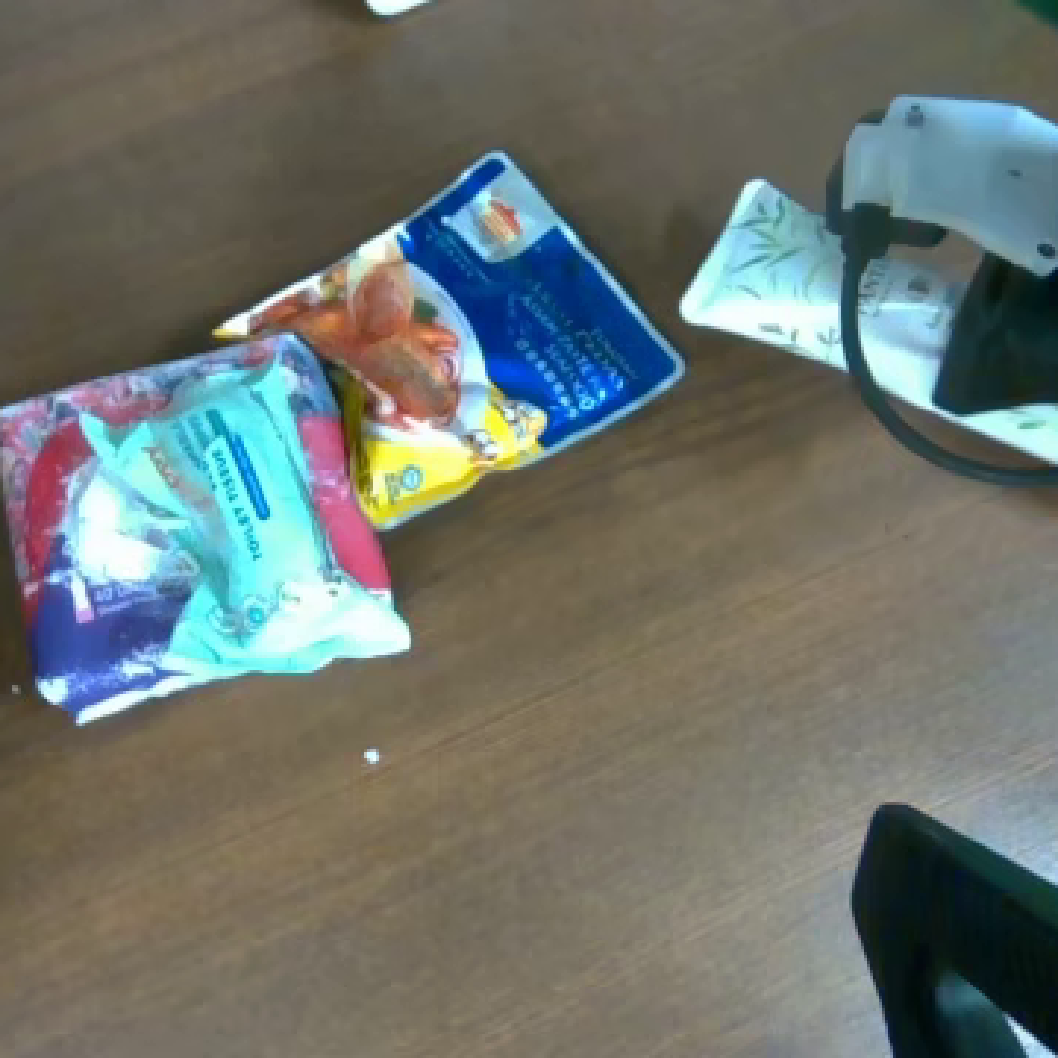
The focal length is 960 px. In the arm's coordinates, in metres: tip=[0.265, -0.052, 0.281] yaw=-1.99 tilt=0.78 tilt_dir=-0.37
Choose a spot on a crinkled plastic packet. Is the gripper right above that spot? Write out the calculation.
Crinkled plastic packet: pixel (498, 351)
Spot straight below the gripper: (421, 855)
Offset right in the image ≈ 0.032 m
Offset up in the image ≈ 0.208 m
Image right, in the arm's axes = (cos(yaw), sin(yaw)) = (cos(-1.99), sin(-1.99)) = (-0.407, -0.913)
Image up, in the arm's axes = (-sin(yaw), cos(yaw)) = (0.913, -0.407)
Move = offset right × image right + offset up × image up = 0.032 × (-0.407, -0.913) + 0.208 × (0.913, -0.407) = (0.177, -0.114) m
Goal = tip + move = (0.265, -0.052) + (0.177, -0.114) = (0.442, -0.166) m
Distance to move = √(0.177² + (-0.114)²) = 0.211 m
Lined up (within 0.02 m)? 0.211 ≥ 0.02, so no
